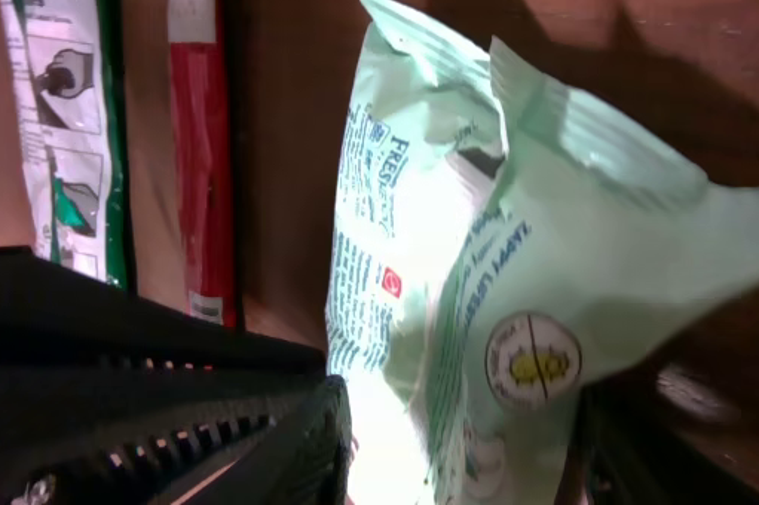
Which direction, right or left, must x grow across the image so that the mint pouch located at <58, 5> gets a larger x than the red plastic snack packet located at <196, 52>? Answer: left
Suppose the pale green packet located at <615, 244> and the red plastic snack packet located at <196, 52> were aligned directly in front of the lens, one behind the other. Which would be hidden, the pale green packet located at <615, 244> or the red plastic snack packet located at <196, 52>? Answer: the red plastic snack packet
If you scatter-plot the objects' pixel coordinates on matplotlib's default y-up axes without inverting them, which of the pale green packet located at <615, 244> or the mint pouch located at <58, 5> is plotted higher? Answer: the pale green packet
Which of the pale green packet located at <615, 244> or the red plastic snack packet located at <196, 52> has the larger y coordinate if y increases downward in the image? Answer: the pale green packet
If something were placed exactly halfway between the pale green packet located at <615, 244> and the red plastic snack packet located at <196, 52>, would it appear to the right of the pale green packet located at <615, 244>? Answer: no
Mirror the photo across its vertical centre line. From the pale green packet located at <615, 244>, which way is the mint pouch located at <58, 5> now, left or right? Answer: right
